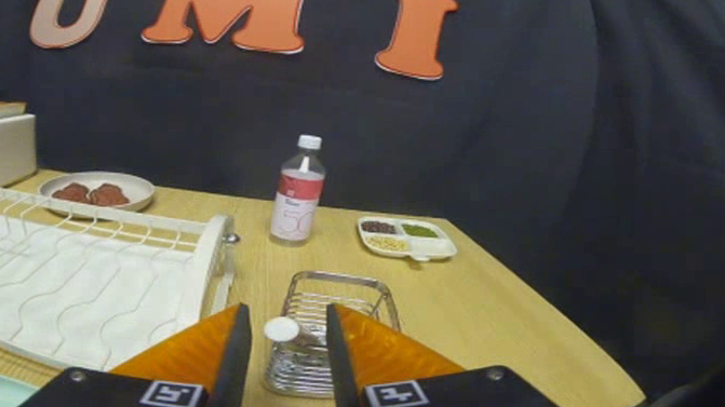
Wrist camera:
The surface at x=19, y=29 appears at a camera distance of 41.8 centimeters.
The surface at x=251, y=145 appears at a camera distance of 66.9 centimeters.
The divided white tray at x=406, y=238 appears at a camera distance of 61.7 centimeters.
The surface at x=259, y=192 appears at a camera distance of 70.8 centimeters.
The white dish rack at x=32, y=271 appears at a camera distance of 23.9 centimeters.
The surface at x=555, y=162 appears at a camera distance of 78.1 centimeters.
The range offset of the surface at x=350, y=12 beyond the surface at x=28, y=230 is 32.4 centimeters.
